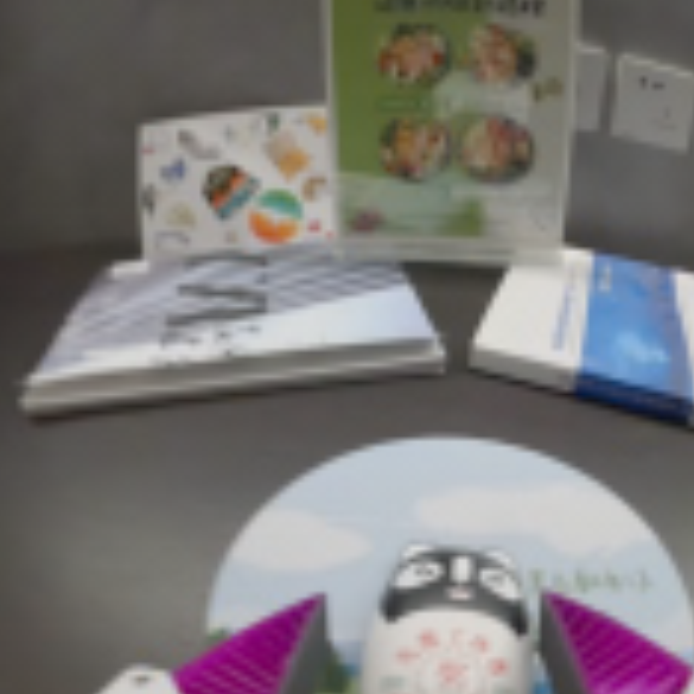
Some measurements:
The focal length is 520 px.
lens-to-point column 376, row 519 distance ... 30.1 cm
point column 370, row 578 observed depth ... 26.3 cm
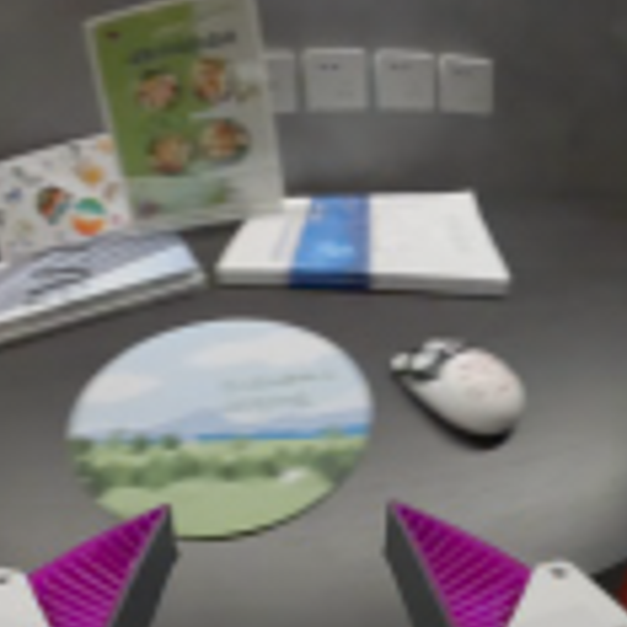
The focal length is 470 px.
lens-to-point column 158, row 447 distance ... 27.3 cm
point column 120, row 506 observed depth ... 23.6 cm
